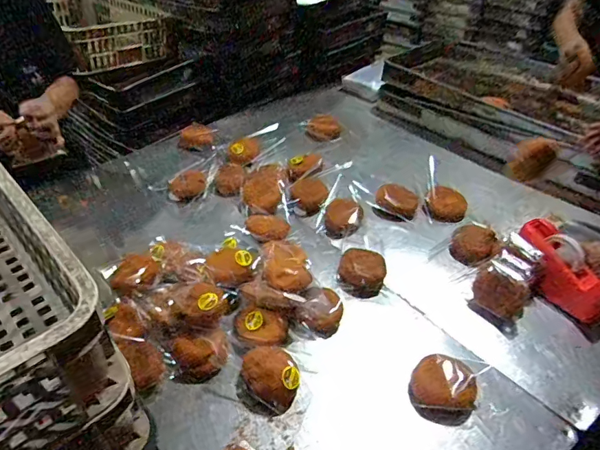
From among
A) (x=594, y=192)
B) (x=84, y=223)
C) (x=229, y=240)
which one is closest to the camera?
(x=229, y=240)

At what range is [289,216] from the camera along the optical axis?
1086 mm

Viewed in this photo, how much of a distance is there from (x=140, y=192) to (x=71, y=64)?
1.393 ft

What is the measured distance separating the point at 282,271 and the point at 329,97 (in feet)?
2.944

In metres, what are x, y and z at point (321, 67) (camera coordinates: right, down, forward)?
(0.068, -0.527, 1.588)

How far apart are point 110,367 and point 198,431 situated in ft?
0.920

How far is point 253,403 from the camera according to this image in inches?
27.86

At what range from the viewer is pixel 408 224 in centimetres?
105.6

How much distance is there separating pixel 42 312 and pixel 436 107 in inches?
47.80

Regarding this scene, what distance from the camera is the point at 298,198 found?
1.118 meters

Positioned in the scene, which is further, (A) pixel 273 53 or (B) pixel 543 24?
(B) pixel 543 24

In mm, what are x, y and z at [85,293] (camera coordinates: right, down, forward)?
(-187, 60, 373)

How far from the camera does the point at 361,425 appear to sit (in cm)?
70.5

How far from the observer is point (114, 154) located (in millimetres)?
1271

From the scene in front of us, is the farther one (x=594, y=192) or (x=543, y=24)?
(x=543, y=24)

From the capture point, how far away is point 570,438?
0.714 metres

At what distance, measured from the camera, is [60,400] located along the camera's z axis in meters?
0.383

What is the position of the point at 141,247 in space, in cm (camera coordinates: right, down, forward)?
(-35.5, 5.1, 97.7)

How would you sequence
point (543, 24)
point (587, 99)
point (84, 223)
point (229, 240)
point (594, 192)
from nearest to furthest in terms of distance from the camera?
1. point (229, 240)
2. point (84, 223)
3. point (594, 192)
4. point (587, 99)
5. point (543, 24)

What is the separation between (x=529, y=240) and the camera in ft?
3.052

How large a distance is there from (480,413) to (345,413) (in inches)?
8.33

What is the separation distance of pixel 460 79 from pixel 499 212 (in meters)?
0.817
